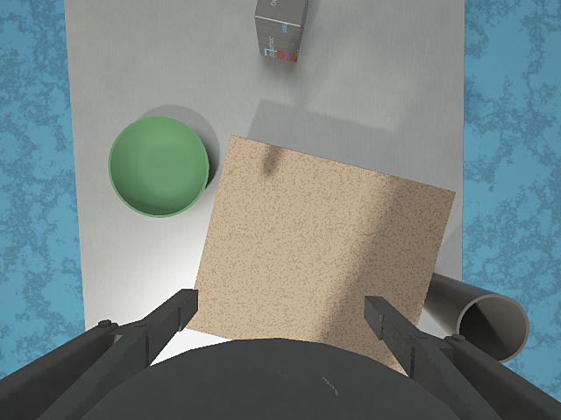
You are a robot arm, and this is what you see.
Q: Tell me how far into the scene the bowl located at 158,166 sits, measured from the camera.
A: approx. 13.7 in
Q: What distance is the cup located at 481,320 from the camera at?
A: approx. 11.7 in
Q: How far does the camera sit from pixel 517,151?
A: approx. 40.4 in
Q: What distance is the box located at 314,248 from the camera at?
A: approx. 10.9 in
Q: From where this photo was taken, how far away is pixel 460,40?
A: approx. 13.5 in
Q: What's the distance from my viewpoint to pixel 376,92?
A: approx. 13.6 in
